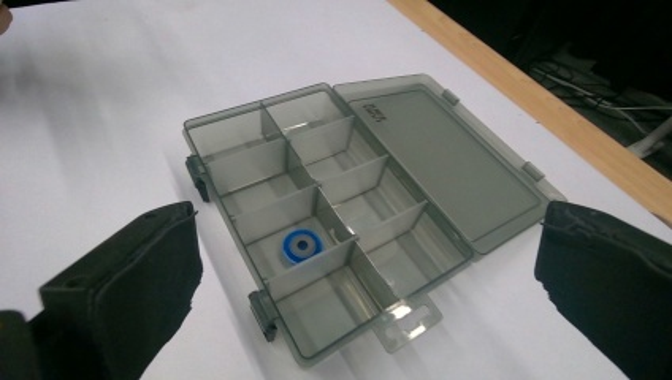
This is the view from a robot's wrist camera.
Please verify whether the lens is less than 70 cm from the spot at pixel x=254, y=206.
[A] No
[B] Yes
[B] Yes
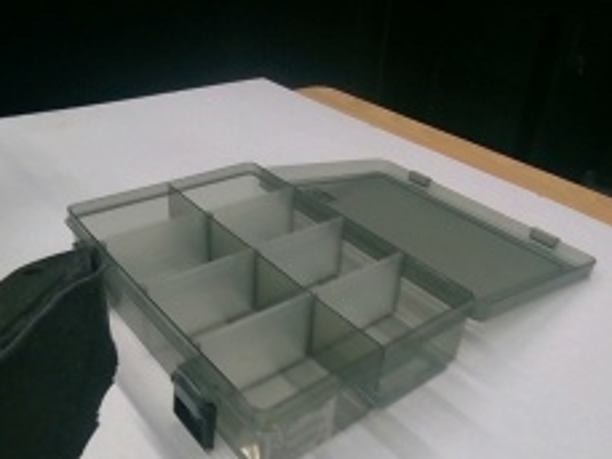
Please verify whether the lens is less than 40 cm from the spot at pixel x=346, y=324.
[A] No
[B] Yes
[B] Yes
